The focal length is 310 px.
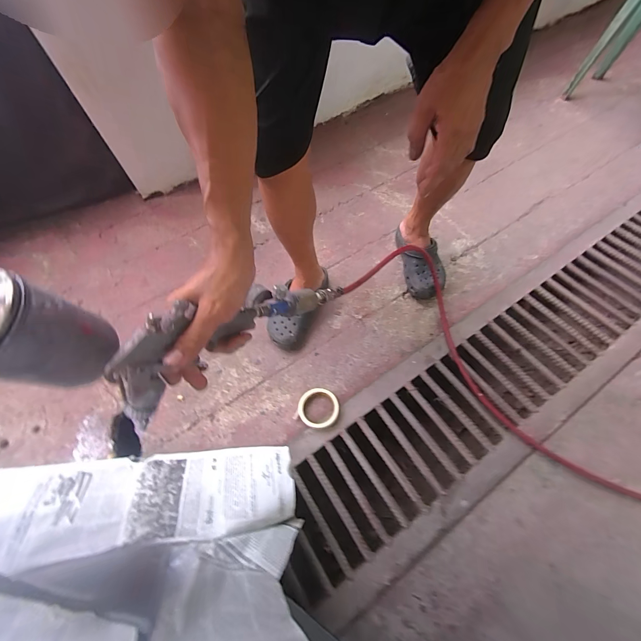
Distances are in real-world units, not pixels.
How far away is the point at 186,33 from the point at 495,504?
2.903 ft

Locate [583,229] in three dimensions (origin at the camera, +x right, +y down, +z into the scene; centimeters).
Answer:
(87.3, -30.0, 101.6)

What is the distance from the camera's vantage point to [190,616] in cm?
31.8

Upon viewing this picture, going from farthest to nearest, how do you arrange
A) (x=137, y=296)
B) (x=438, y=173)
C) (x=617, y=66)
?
(x=617, y=66) → (x=137, y=296) → (x=438, y=173)

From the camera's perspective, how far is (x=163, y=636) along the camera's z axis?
28.8 cm

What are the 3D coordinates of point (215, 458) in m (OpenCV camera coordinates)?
(-0.205, 0.268, 0.597)

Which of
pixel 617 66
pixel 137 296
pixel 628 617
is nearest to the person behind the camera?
pixel 628 617

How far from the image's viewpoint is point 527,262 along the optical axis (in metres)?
0.940

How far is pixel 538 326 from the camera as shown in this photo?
2.805 ft

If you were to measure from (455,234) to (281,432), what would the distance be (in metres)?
0.815

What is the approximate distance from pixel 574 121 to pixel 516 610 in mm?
1736

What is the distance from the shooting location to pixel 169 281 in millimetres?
951

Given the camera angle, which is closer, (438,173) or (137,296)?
(438,173)

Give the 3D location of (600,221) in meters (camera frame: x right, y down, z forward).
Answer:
(0.924, -0.327, 1.012)

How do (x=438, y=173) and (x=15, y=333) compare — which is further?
(x=438, y=173)

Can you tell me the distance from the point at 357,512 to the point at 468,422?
0.331 metres

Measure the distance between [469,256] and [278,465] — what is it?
81.5 cm

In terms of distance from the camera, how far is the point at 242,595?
37.8cm

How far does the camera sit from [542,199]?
1.058 metres

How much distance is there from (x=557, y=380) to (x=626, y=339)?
241 mm

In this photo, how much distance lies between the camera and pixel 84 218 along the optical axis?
111.6cm

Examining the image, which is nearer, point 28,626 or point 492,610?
point 28,626

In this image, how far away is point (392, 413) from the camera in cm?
74.6
